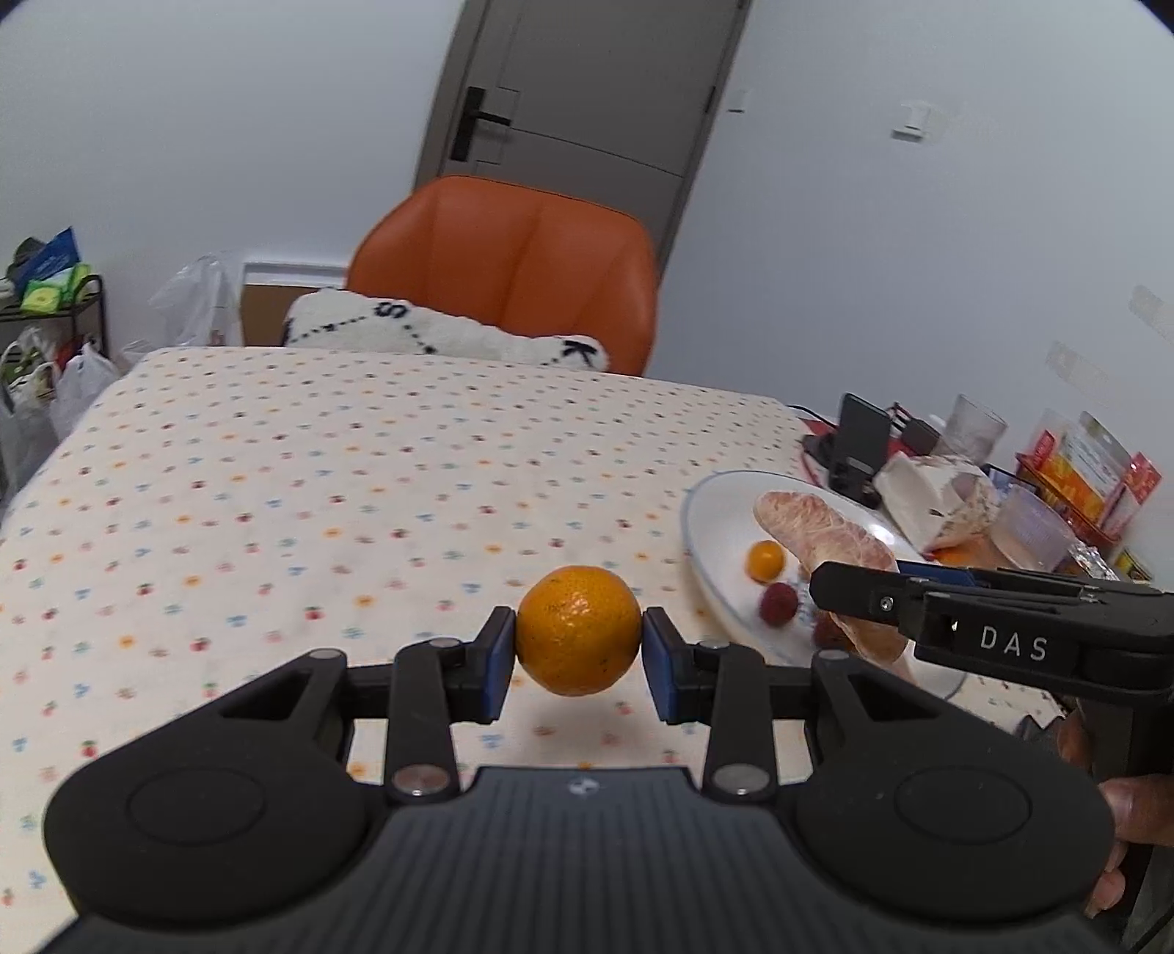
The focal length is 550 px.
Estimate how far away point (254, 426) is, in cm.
31.9
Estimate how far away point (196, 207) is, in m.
1.13
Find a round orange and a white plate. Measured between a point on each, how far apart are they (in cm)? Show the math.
Round orange: pixel (577, 637), depth ≈ 13.7 cm
White plate: pixel (719, 525), depth ≈ 33.2 cm
Gap across the image ≈ 8.7 cm
Depth gap = 33.2 − 13.7 = 19.5 cm
Distance = √(gap across the image² + depth gap²) = √(8.7² + 19.5²) = 21.4 cm
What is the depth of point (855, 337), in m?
1.06
